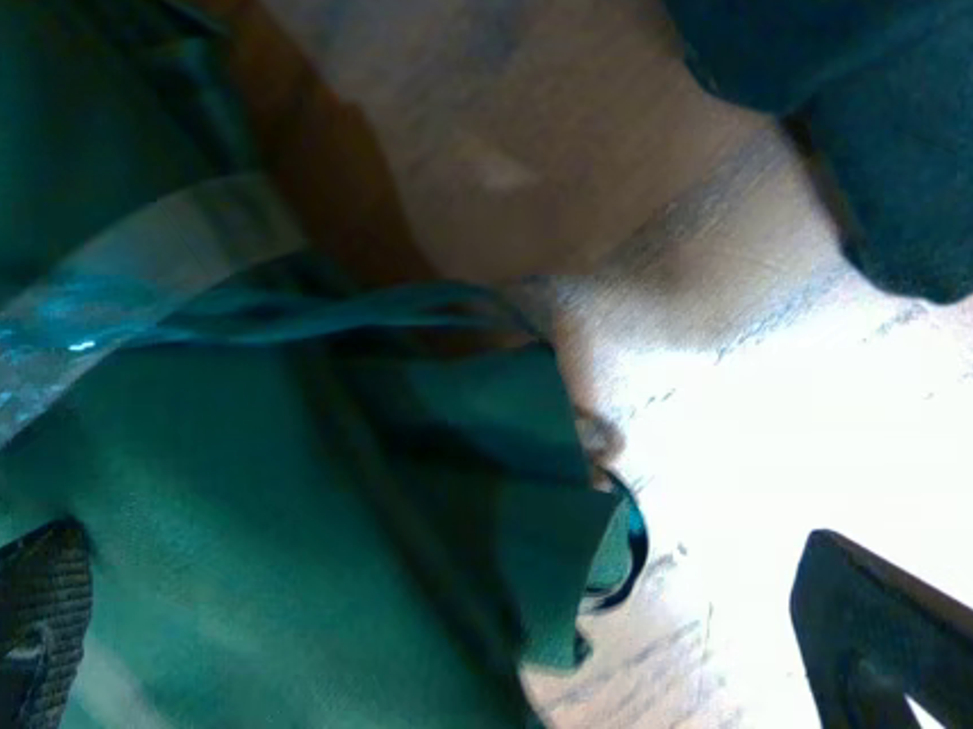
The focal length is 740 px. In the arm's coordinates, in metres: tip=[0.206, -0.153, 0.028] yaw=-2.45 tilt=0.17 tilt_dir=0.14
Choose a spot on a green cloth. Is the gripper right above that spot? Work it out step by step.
Green cloth: at (951, 35)
Where the gripper would land: (439, 587)
Gap right in the picture ≈ 0.057 m
Gap up in the picture ≈ 0.067 m
Picture right, in the arm's axes = (cos(yaw), sin(yaw)) = (cos(-2.45), sin(-2.45)) = (-0.770, -0.638)
Picture up, in the arm's axes = (-sin(yaw), cos(yaw)) = (0.638, -0.770)
Move = gap right × picture right + gap up × picture up = 0.057 × (-0.770, -0.638) + 0.067 × (0.638, -0.770) = (-0.001, -0.088) m
Goal = tip + move = (0.206, -0.153) + (-0.001, -0.088) = (0.205, -0.241) m
Distance to move = √((-0.001)² + (-0.088)²) = 0.088 m
Lined up (within 0.02 m)? 0.088 ≥ 0.02, so no
